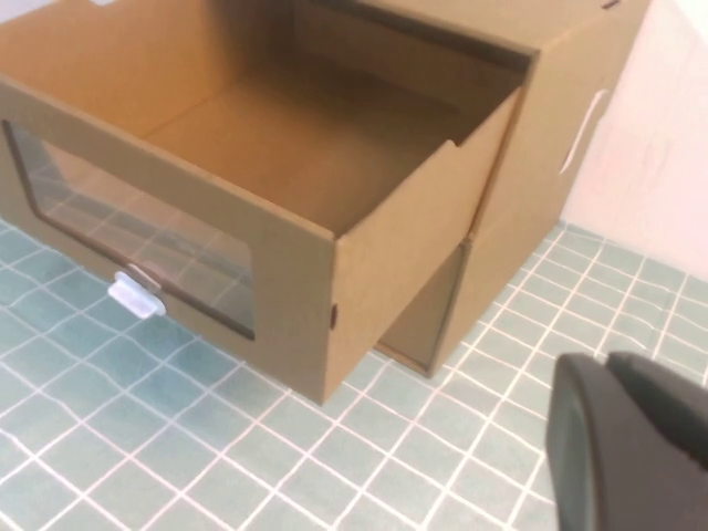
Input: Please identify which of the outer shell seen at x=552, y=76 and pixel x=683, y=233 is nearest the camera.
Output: The outer shell seen at x=552, y=76
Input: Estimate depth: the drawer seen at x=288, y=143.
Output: 54.8 centimetres
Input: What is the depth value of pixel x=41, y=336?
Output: 55.2 centimetres
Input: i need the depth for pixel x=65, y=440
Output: 47.5 centimetres
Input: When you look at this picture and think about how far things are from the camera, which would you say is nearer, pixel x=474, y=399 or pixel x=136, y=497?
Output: Pixel x=136, y=497
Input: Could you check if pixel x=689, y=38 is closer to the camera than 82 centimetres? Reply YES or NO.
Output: YES
